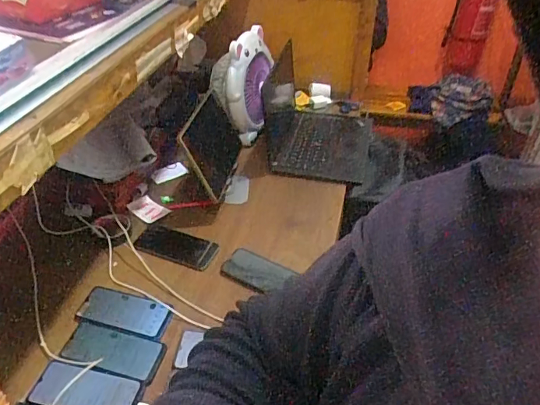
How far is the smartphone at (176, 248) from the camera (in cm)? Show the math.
Opposite edges: (141, 234), (212, 259)
Actual span across the view ≈ 15.4 cm
Span in pixels = √((212 - 141)² + (259 - 234)²) = 75 px
Focal length ≈ 470 px
Distance = focal length · actual span / span in pixels = 470 · 15.4 / 75 = 96.5 cm
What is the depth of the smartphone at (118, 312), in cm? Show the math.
Opposite edges: (85, 299), (166, 324)
Actual span across the view ≈ 14.9 cm
Span in pixels = √((166 - 85)² + (324 - 299)²) = 85 px
Distance = focal length · actual span / span in pixels = 470 · 14.9 / 85 = 82.4 cm
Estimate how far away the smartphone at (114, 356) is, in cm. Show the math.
Opposite edges: (70, 337), (159, 365)
Actual span across the view ≈ 15.1 cm
Span in pixels = √((159 - 70)² + (365 - 337)²) = 93 px
Distance = focal length · actual span / span in pixels = 470 · 15.1 / 93 = 76.3 cm
